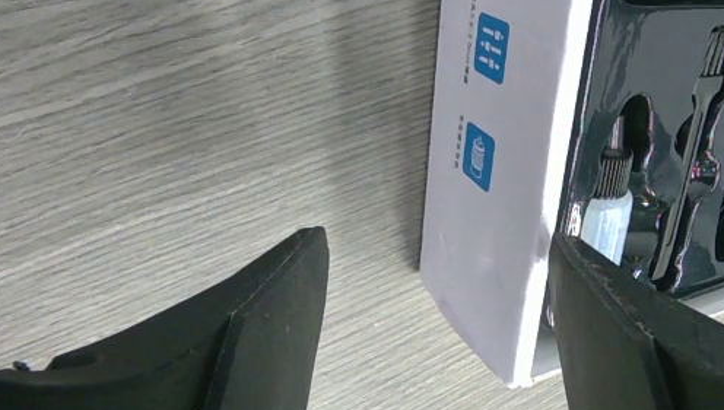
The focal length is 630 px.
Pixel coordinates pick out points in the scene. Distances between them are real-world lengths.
- Distance, point (174, 212) to point (155, 169)?
- ~1.3 centimetres
- Point (69, 226) — depth?
- ~17.0 centimetres
- Measure the straight-line distance from point (691, 105) to point (602, 407).
- ~10.2 centimetres
